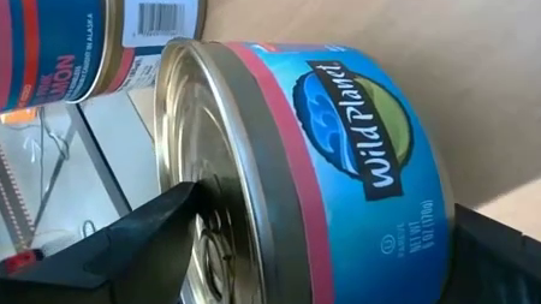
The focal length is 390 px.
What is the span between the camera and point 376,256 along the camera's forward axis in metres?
0.074

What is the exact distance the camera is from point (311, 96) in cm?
7.9

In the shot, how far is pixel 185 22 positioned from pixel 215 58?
0.072 meters

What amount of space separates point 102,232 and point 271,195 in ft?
0.103

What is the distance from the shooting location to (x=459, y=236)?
0.257ft

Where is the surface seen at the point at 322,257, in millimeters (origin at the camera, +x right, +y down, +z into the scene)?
(9, 19, 71)

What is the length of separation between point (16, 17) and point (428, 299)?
0.124 metres

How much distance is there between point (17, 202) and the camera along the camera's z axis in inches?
145.29

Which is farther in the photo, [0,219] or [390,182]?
[0,219]

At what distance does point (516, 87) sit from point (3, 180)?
4700 mm

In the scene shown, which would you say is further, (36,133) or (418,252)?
(36,133)

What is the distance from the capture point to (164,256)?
79 millimetres

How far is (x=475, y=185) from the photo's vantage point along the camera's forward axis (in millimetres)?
102

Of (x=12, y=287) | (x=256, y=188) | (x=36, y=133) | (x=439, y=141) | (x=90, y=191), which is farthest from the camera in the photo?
(x=36, y=133)

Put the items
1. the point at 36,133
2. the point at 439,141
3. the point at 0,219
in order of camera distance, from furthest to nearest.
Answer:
the point at 0,219
the point at 36,133
the point at 439,141

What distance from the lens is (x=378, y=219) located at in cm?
7.5

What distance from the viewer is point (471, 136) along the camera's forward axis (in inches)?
3.90

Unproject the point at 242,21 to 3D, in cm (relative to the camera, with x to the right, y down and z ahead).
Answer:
(-1.0, -4.8, 14.0)

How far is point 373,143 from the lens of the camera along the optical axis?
0.078 meters

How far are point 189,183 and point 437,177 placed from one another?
58 mm

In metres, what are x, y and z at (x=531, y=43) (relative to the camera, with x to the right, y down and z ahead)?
(0.057, -0.024, 0.086)

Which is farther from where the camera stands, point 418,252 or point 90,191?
point 90,191
